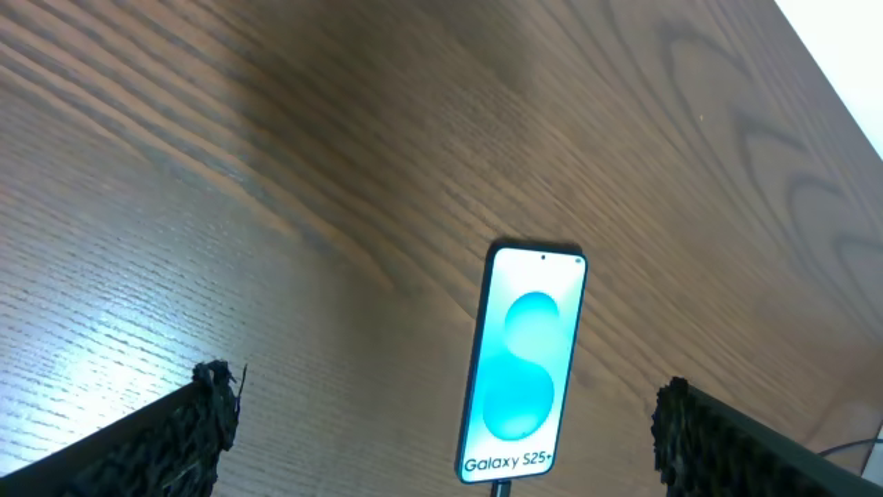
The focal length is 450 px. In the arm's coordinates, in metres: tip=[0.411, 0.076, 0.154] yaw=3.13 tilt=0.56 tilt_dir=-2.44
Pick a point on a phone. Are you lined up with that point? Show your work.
Phone: pixel (534, 271)
Going straight down, the gripper lands at: (312, 283)
Gap right in the picture ≈ 0.137 m
Gap up in the picture ≈ 0.001 m
Picture right, in the arm's axes = (cos(yaw), sin(yaw)) = (cos(3.13), sin(3.13)) = (-1.000, 0.012)
Picture up, in the arm's axes = (-sin(yaw), cos(yaw)) = (-0.012, -1.000)
Move = gap right * picture right + gap up * picture up = 0.137 * (-1.000, 0.012) + 0.001 * (-0.012, -1.000) = (-0.137, 0.001) m
New position = tip + move = (0.411, 0.076) + (-0.137, 0.001) = (0.274, 0.077) m
Distance to move = sqrt((-0.137)^2 + 0.001^2) = 0.137 m
Lined up (within 0.02 m)? 0.137 >= 0.02, so no
